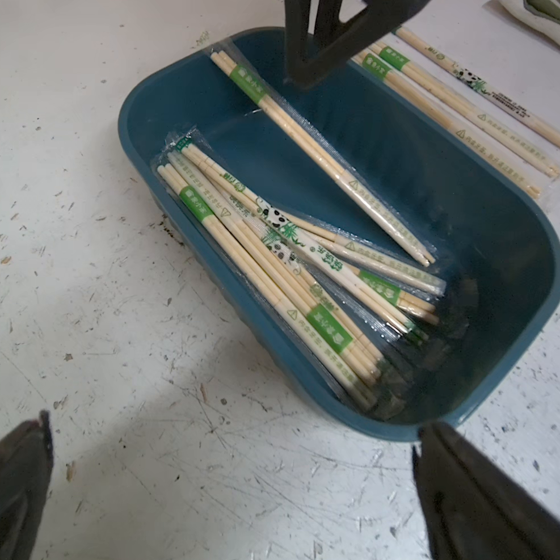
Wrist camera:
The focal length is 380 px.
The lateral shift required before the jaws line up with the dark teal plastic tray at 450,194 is 13.7 cm right.
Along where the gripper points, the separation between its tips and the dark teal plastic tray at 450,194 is 16.2 cm.
